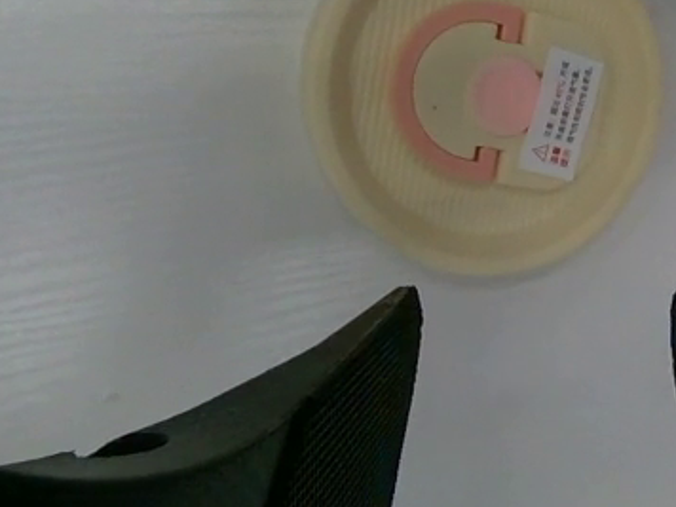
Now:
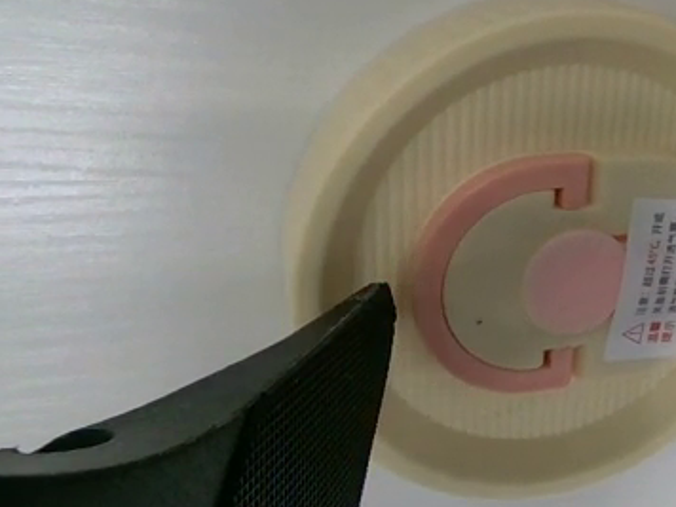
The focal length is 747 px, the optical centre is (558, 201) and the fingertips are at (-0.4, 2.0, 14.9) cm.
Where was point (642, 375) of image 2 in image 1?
[546, 192]
